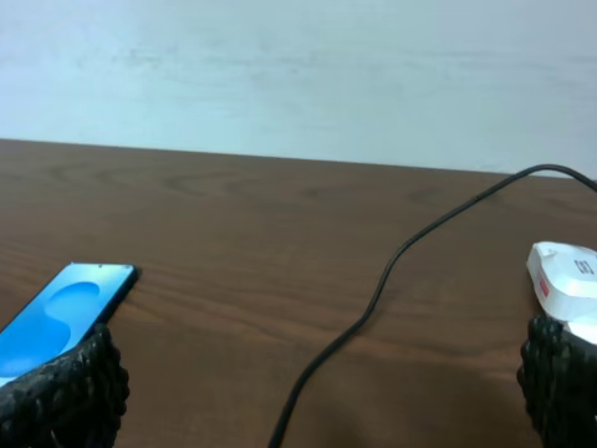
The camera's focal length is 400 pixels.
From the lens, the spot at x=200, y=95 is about 60 cm away.
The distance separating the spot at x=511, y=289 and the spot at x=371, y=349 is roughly 15 cm.
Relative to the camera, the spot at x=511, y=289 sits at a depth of 35 cm.
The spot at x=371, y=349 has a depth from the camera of 30 cm.
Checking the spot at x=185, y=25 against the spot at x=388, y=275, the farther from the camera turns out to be the spot at x=185, y=25.
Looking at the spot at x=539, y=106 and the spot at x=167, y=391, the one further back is the spot at x=539, y=106.
